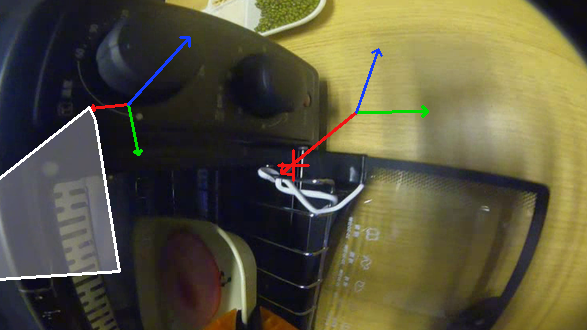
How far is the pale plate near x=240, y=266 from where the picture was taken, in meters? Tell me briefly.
Estimated at 0.119 meters.
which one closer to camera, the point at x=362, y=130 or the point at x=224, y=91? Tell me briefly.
The point at x=224, y=91.
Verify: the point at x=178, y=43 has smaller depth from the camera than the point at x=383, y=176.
yes
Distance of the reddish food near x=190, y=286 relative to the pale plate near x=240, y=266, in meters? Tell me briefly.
Straight line: 0.060 meters.
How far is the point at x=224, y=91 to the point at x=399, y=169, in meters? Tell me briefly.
Close to 0.116 meters.
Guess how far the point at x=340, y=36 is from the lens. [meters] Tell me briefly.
Looks like 0.171 meters.
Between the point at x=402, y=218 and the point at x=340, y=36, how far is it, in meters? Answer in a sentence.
My estimate is 0.154 meters.
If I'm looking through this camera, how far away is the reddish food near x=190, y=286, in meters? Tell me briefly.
Maybe 0.145 meters.
